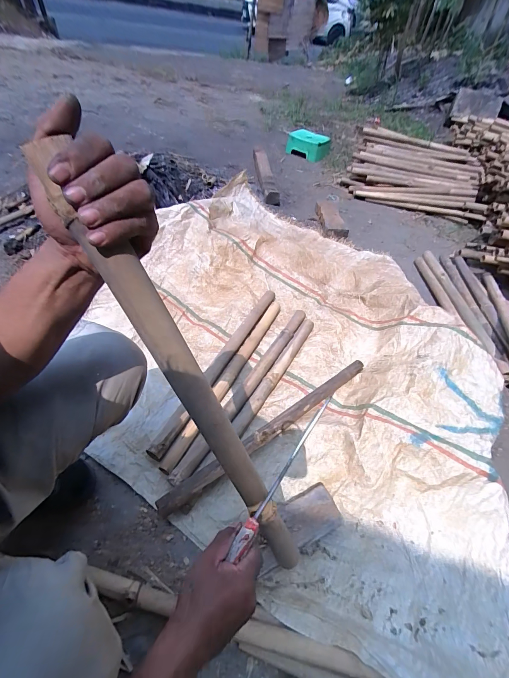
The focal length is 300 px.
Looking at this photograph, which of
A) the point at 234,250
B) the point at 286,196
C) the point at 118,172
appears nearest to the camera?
the point at 118,172

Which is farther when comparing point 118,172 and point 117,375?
point 117,375

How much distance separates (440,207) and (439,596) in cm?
165.5

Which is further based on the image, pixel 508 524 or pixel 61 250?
pixel 508 524

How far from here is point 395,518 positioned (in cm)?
64.1

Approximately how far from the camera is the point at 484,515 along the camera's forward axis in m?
0.619

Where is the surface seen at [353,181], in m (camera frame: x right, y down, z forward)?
(0.546, -0.865, 1.647)

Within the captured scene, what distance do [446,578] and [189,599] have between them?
1.723 feet

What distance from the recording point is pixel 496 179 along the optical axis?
1.452m

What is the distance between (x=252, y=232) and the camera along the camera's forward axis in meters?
1.130

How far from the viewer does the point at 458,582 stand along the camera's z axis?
568mm

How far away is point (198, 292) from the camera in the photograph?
3.494 feet

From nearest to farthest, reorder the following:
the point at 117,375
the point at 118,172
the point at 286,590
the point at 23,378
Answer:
the point at 118,172
the point at 23,378
the point at 117,375
the point at 286,590

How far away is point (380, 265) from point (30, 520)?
1.294 meters

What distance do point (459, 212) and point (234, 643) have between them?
6.188ft

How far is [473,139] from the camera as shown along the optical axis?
2.016 metres

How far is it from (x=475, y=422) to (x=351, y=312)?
0.481 metres

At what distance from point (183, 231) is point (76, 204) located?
912mm

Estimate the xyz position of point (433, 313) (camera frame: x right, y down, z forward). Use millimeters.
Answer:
(525, -74, 879)

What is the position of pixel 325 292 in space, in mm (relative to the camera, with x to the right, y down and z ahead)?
(255, -170, 1082)

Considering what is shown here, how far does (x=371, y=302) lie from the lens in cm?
103.6

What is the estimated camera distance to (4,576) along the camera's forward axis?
0.893 feet

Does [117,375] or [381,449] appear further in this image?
[381,449]
